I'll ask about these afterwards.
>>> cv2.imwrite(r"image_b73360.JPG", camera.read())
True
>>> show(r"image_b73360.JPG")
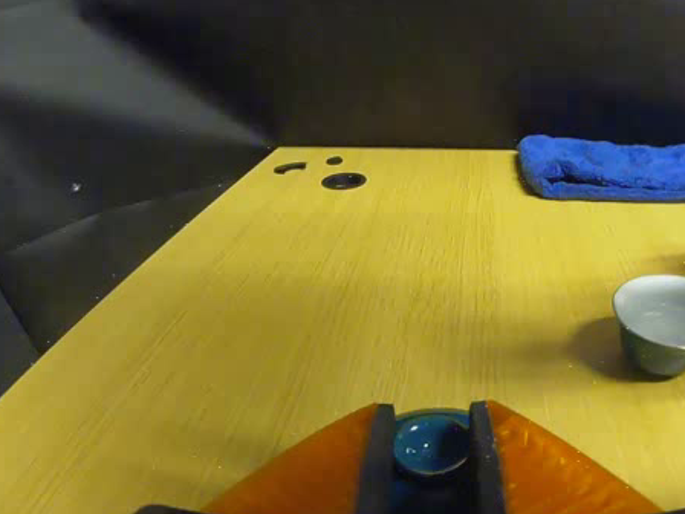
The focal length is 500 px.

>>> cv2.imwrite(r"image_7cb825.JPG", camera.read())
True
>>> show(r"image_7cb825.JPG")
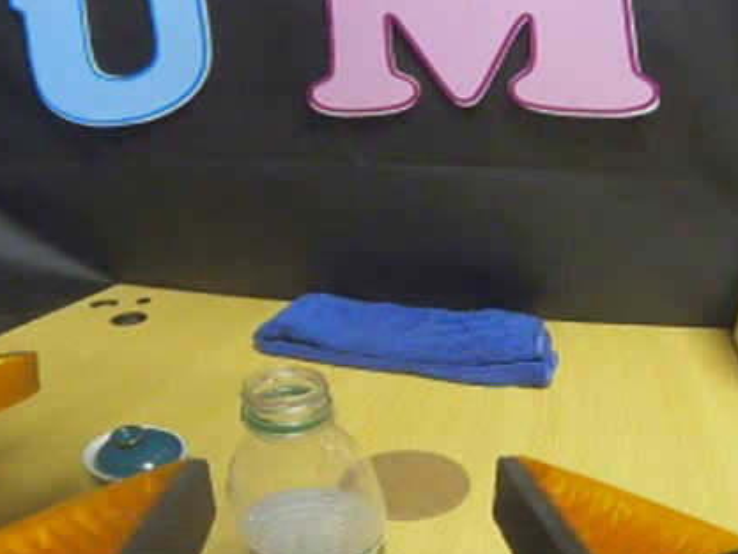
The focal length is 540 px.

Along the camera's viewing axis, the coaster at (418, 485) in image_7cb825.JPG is 0.38 meters out.
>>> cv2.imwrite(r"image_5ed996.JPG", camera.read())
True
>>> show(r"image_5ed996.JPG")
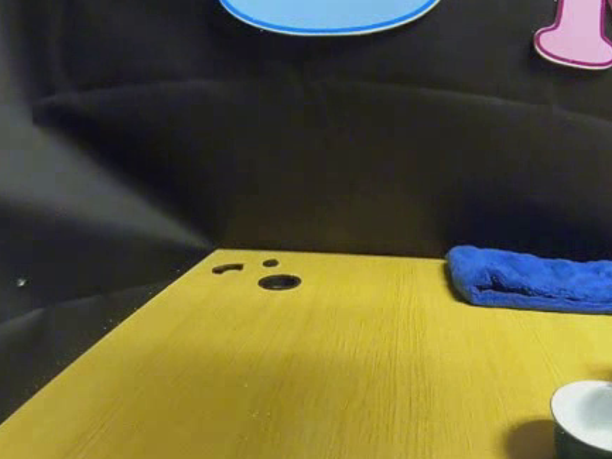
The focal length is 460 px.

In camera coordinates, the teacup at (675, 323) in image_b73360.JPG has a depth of 0.27 meters.
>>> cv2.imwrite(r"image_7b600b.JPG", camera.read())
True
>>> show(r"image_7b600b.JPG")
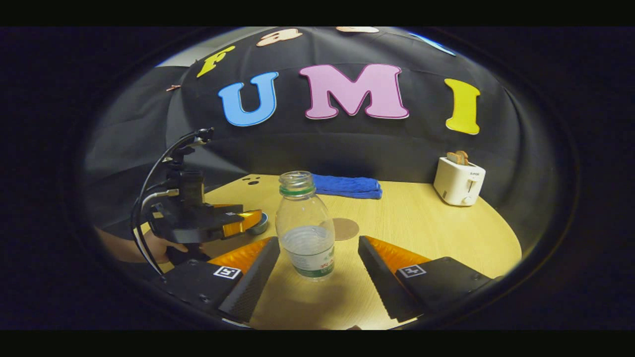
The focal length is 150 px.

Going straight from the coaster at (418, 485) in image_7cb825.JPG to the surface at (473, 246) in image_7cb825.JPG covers 0.32 meters.
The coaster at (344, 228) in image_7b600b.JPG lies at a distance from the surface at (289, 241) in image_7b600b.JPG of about 0.22 meters.
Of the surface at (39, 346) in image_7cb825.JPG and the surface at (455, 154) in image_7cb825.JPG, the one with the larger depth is the surface at (39, 346) in image_7cb825.JPG.
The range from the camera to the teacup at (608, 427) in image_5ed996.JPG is 0.23 meters.
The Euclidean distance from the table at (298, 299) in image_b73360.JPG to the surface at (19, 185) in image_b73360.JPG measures 0.52 meters.
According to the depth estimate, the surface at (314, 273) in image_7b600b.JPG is 0.18 meters from the camera.
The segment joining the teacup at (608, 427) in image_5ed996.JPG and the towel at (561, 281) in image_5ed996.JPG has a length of 0.36 meters.
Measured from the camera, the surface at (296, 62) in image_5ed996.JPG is 0.56 meters away.
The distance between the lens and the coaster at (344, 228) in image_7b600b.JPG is 0.34 meters.
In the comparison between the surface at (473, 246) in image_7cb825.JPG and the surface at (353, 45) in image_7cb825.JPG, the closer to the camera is the surface at (353, 45) in image_7cb825.JPG.
